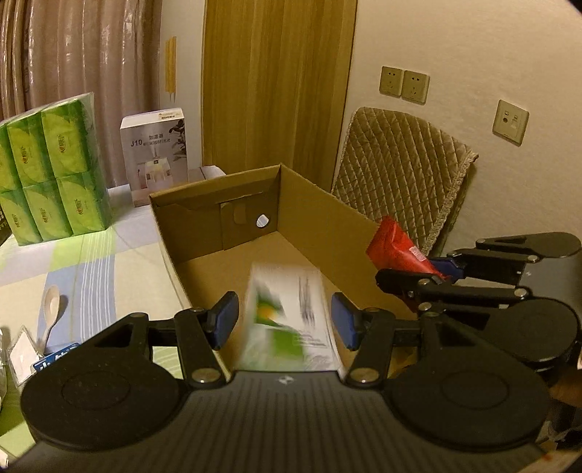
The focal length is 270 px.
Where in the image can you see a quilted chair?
(400,182)

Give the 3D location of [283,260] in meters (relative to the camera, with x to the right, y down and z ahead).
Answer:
(-0.006, 0.044, 0.435)

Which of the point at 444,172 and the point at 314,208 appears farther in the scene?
the point at 444,172

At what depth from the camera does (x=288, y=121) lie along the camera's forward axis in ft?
2.578

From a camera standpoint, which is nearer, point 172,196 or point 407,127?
point 172,196

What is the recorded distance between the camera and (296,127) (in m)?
0.814

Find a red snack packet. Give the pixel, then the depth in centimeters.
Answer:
(396,247), 18.3 centimeters

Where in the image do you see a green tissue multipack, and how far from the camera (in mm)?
[57, 169], 345 mm

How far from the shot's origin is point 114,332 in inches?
2.95

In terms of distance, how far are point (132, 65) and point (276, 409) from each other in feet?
4.852

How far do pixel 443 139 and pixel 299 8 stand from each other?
540 mm

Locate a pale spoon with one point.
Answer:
(51, 309)

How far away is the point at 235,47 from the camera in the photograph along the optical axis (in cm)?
57.2

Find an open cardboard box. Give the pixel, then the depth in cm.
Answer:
[327,214], 36.5 cm

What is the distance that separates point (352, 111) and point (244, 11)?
19.40 inches

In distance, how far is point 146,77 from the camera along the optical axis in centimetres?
108.8

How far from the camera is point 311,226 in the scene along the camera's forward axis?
40.4cm

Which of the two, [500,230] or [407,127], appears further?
[407,127]

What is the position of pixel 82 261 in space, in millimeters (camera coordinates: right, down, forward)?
(-362, 51, 378)

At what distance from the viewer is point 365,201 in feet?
2.692

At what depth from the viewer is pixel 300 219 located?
0.424m

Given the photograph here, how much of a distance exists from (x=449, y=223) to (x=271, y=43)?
2.267 ft

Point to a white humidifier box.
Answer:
(154, 156)
